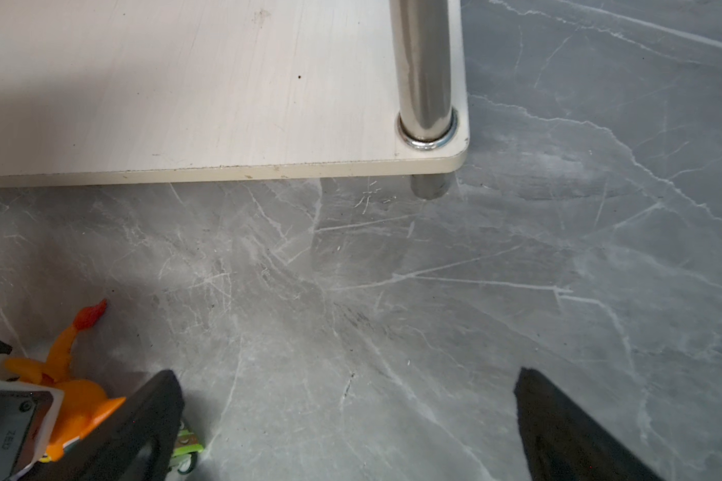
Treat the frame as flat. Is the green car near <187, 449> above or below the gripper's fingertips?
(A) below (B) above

(A)

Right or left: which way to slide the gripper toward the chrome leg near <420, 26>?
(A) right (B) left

(A)

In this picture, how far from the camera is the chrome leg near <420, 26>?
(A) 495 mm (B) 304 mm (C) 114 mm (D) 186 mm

(C)

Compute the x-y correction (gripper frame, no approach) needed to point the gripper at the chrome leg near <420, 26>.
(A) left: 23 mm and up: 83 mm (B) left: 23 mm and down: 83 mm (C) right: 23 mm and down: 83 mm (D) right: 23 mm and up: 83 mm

(D)

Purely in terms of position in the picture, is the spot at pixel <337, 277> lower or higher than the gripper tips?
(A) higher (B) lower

(A)

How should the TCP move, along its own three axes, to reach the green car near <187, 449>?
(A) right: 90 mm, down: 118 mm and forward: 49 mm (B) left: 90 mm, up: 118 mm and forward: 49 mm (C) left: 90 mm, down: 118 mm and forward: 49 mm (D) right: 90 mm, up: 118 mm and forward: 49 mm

(C)

